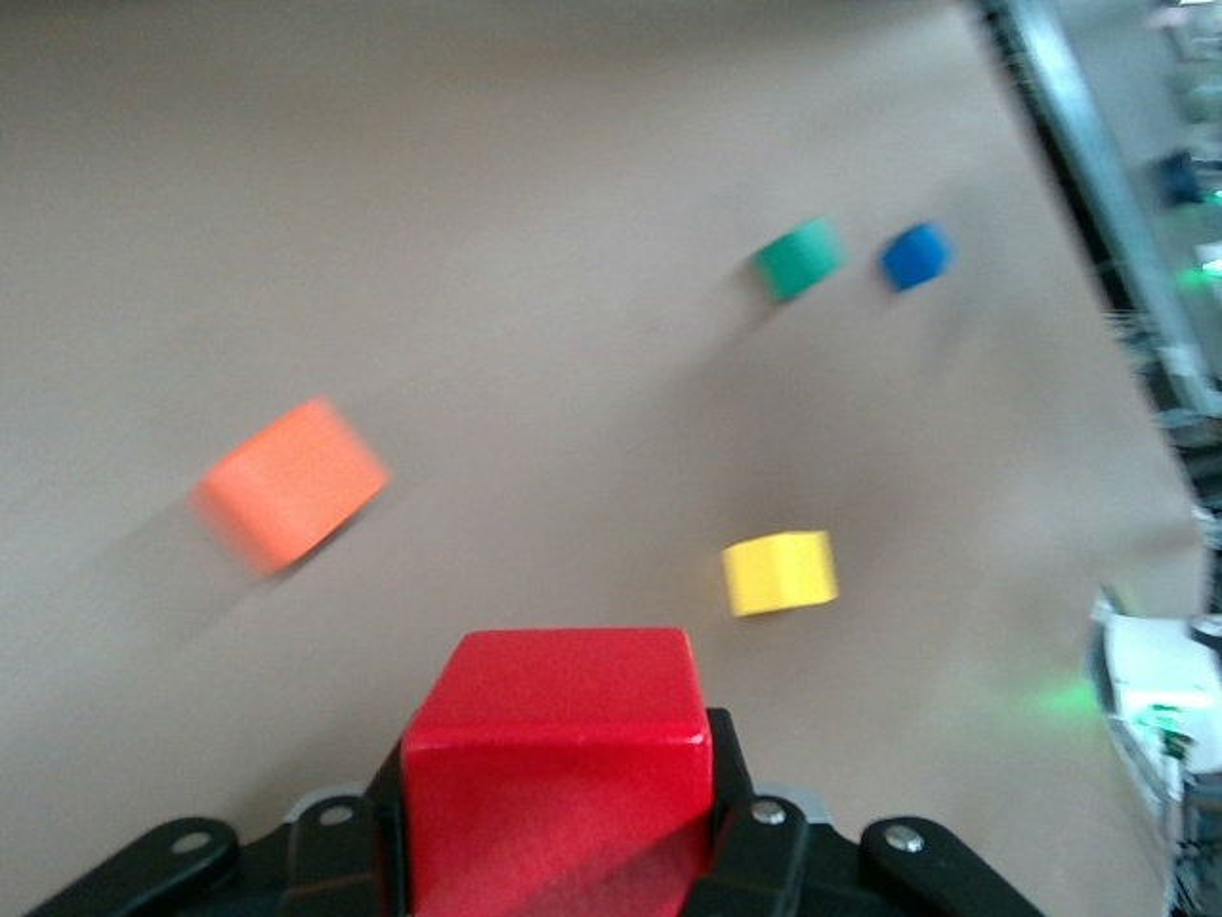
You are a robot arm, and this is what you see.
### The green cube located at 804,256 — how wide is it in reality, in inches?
1.8 in

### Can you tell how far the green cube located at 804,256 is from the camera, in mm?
628 mm

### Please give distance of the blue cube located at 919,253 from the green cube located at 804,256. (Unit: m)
0.235 m

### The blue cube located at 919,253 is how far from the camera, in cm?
78.8 cm

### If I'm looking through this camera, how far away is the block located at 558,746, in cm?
11.0 cm

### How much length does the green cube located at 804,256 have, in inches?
2.7 in

